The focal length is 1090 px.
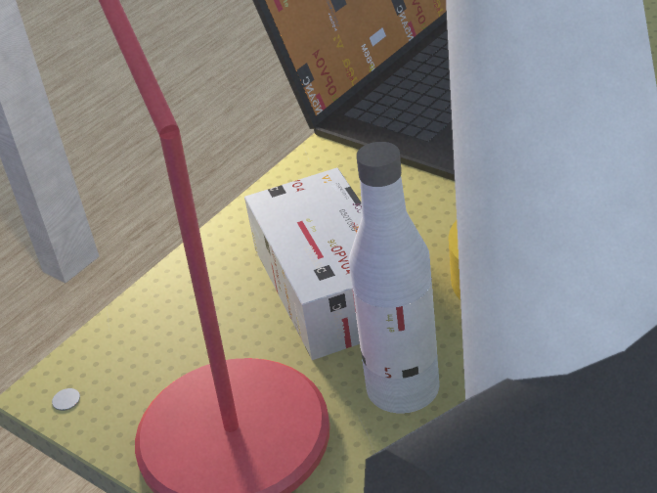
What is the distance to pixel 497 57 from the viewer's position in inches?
14.66

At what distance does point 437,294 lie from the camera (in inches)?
38.26

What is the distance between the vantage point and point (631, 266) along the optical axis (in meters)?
0.326

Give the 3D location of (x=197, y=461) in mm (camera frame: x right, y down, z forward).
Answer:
(-101, 165, 832)

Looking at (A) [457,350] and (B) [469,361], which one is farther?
(A) [457,350]

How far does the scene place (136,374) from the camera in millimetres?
938

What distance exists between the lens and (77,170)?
2.877 m

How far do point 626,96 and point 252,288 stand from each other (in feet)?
2.223

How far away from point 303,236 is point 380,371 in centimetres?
16.4

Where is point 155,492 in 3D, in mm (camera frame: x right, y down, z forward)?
(-131, 187, 825)

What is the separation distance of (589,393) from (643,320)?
0.033 m

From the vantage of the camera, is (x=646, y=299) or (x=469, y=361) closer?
(x=646, y=299)

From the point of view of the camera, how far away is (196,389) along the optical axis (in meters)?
0.891

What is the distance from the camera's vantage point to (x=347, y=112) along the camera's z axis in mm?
1199

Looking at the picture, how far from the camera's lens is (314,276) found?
0.910 metres

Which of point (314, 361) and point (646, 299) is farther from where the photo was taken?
point (314, 361)

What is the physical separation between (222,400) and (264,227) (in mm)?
204
